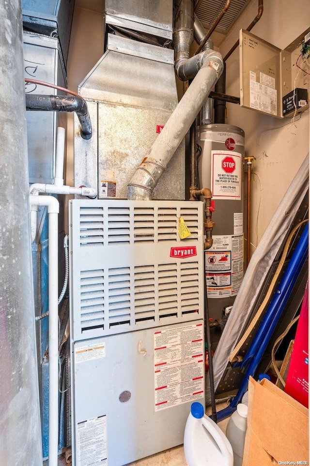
Query: how wide would u say the metal flue pipe located at (176,125) is
(Unit: cm) Roughly is fine. Format: JSON
Result: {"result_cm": 9}
Query: Estimate the copper pipe located at (249,207)'s real width, not how big it looks in the image. (Unit: cm) Roughly is fine. Format: JSON
Result: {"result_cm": 2}
Query: depth from camera for the electrical wire located at (65,278)
(Unit: cm) Roughly is fine. Format: JSON
Result: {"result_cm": 100}
Query: If you stretched a string from the black rubber hose located at (62,107) straight to the white pvc pipe located at (54,191), how long would it be (cm)? Roughly is fine. Format: JSON
Result: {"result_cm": 30}
